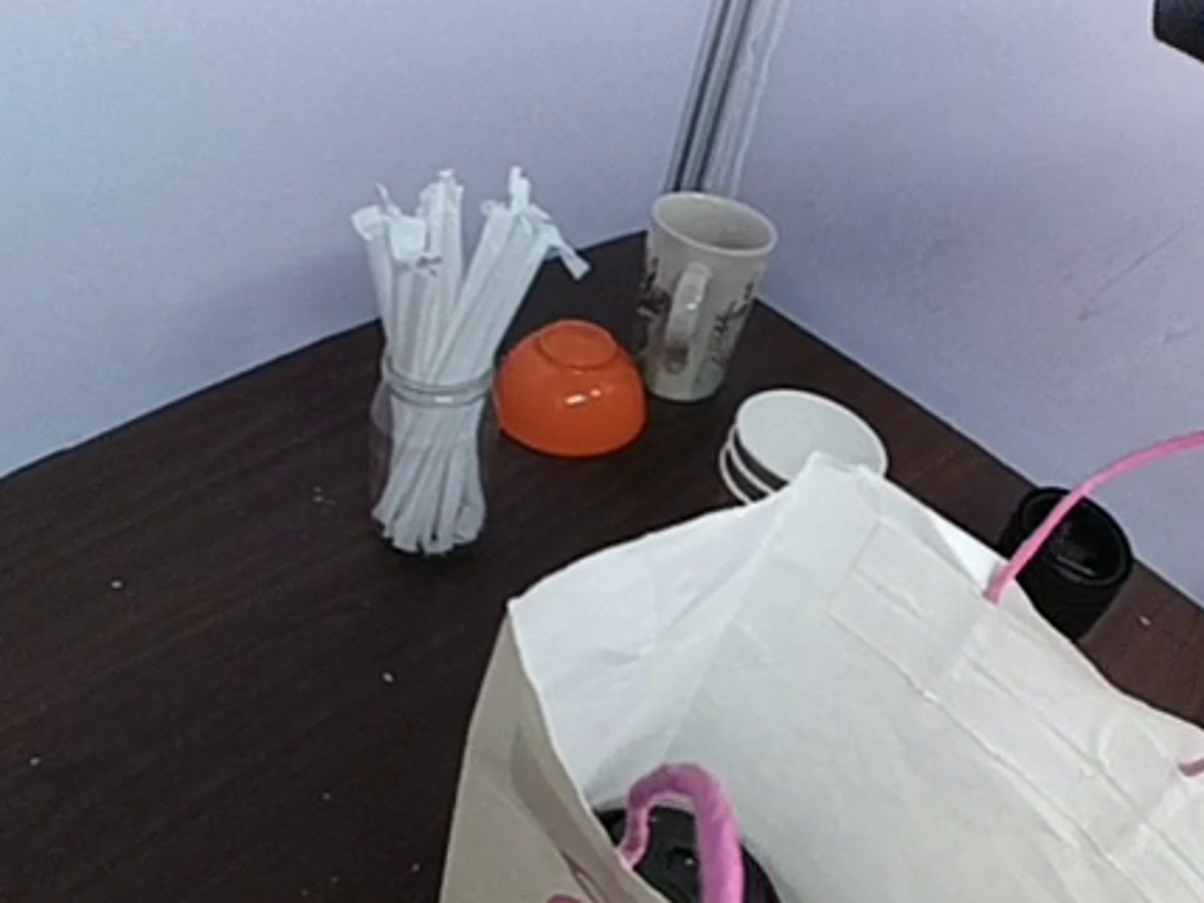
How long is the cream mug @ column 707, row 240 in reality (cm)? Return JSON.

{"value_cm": 15.9}

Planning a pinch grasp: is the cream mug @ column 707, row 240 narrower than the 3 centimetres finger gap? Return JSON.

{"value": false}

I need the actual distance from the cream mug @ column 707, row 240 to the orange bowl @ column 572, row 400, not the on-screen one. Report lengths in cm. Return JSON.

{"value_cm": 16.7}

